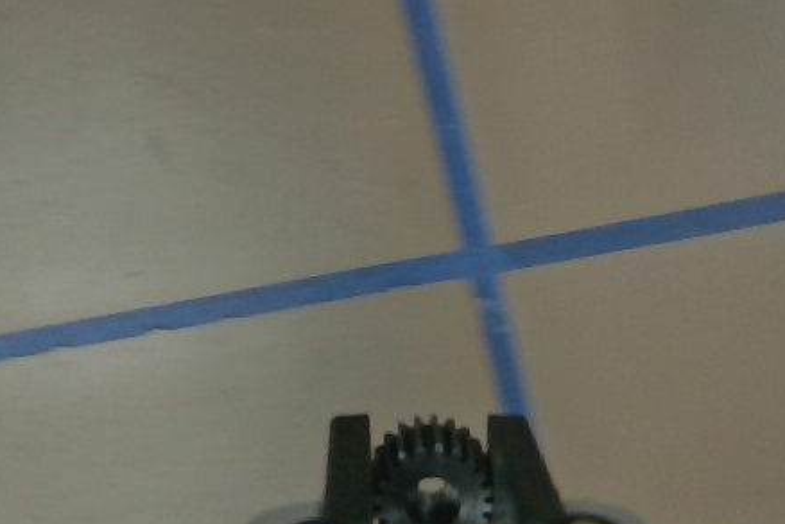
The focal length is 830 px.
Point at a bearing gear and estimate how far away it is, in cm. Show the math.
Pixel: (429, 478)
Endpoints: (377, 489), (488, 481)
Apparent span = √((488 − 377)² + (489 − 481)²) = 111 px
Real span ≈ 1.8 cm
Depth = focal length × real span / apparent span = 830 × 1.8 / 111 = 13.5 cm
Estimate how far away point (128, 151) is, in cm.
27.4
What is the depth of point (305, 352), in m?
0.292
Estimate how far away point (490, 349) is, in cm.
28.8
